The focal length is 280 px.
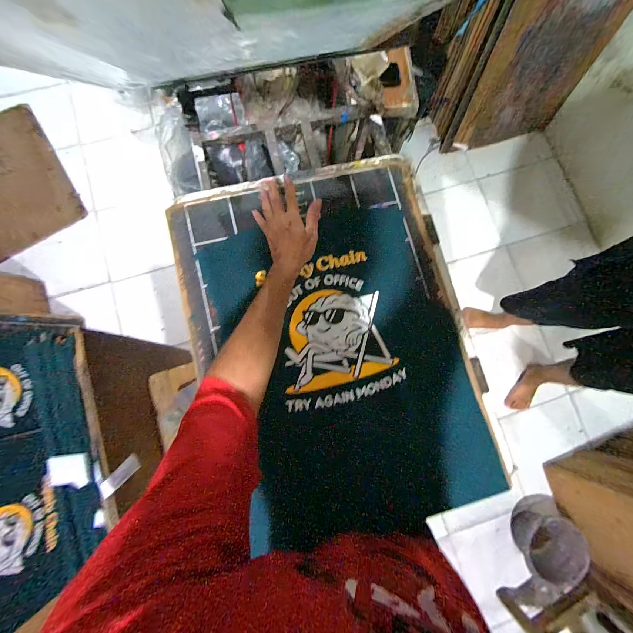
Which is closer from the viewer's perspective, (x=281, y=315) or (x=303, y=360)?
(x=281, y=315)

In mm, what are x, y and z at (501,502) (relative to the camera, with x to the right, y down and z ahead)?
(850, 854, 1279)

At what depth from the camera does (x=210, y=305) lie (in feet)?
2.045

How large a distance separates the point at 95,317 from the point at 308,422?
137.6 cm

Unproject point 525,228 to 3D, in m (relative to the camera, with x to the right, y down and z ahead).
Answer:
(1.208, -0.511, 1.610)

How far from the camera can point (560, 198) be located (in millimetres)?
1513

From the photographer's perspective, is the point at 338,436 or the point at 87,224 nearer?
the point at 338,436

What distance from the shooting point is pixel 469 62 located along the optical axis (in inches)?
47.91

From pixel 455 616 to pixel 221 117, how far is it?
1.330 m

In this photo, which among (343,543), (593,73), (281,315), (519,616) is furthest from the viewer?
(593,73)

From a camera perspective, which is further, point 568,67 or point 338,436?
point 568,67

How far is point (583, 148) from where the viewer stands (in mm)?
1400

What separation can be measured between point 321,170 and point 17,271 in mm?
1650

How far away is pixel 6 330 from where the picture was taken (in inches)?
42.09

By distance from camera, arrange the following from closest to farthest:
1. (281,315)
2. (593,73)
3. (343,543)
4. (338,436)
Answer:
(281,315), (343,543), (338,436), (593,73)

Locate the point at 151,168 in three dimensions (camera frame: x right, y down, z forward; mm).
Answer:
(-1000, -897, 1682)

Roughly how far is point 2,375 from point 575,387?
2433mm

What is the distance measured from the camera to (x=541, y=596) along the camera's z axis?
117.2 cm

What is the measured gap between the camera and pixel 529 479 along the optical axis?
1288 mm

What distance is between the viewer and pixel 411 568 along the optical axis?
1.546 feet

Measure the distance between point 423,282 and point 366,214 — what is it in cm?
21.7

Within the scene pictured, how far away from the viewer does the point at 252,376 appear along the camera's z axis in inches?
15.14

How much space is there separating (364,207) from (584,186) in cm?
153.1
